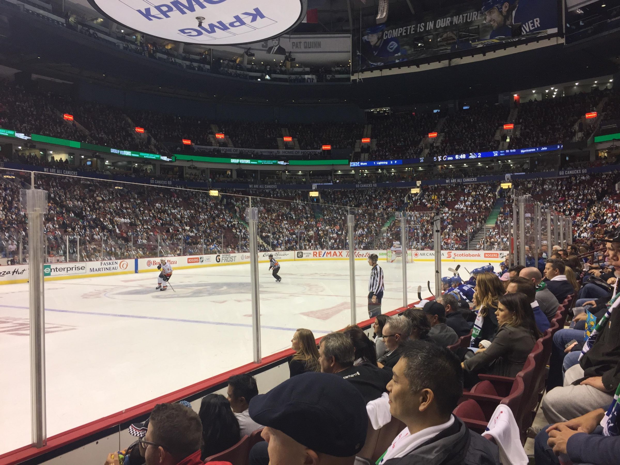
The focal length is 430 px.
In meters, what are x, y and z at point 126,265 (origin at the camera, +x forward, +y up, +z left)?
(4.54, -0.35, 1.93)

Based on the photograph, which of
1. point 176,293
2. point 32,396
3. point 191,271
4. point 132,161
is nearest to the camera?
point 32,396

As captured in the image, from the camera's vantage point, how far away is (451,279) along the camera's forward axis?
870cm

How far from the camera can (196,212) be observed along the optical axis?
493cm

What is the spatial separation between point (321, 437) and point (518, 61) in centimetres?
3709

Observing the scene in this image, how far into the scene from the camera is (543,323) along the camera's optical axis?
4.57 metres

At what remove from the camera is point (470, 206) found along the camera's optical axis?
119 feet

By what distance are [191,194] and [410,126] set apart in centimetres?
4264

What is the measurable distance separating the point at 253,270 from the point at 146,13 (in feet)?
26.1

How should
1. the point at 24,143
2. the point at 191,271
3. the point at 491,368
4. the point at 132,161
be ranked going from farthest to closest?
the point at 132,161 > the point at 24,143 > the point at 191,271 > the point at 491,368

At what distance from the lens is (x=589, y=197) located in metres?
31.3

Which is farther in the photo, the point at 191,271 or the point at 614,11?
the point at 614,11

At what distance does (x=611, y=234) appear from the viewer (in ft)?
17.9

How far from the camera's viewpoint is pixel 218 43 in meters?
11.8

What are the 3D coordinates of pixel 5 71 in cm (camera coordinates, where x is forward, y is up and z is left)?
(3067, 1151, 2179)

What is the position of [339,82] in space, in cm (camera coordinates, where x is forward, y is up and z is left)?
(3641, 1276, -251)

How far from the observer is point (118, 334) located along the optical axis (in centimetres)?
597

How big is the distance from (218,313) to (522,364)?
390cm

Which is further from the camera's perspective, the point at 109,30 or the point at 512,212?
the point at 109,30

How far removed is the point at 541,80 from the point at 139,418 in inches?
1677

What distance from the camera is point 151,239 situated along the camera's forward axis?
4512mm

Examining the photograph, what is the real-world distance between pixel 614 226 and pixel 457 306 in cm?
2105

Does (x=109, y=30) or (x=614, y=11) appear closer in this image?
(x=614, y=11)
